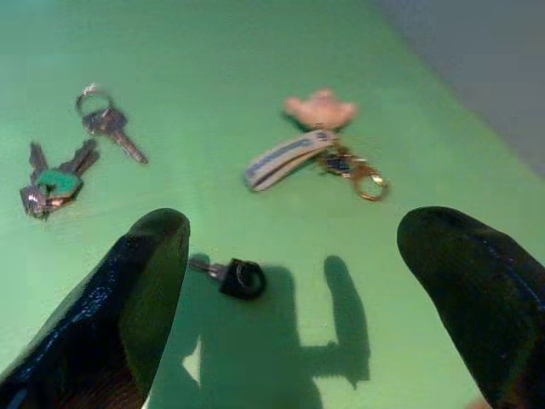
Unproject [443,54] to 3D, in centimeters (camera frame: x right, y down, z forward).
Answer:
(16.0, -13.9, 32.3)

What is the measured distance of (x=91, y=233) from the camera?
0.179m

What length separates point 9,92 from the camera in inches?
8.47

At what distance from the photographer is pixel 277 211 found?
0.207 metres

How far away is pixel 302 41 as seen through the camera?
1.019 feet

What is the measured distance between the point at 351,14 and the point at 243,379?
353 millimetres

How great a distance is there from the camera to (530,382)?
61 mm

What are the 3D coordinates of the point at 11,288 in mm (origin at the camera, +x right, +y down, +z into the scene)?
(-121, 40, 158)

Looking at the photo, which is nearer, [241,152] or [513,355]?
[513,355]

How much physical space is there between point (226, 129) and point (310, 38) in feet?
0.475

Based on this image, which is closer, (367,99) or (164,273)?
(164,273)

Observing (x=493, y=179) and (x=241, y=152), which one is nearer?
(x=241, y=152)

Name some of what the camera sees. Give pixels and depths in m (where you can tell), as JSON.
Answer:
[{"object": "ring", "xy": [108, 103]}, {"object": "small black-headed key", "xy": [234, 276], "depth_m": 0.178}, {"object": "pink charm", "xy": [321, 110], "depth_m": 0.235}]

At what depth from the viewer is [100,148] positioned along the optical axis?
20.7 centimetres

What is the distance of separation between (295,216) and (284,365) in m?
0.083

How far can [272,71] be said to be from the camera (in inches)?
10.94

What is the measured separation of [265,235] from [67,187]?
0.364ft

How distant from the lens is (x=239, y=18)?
311 millimetres
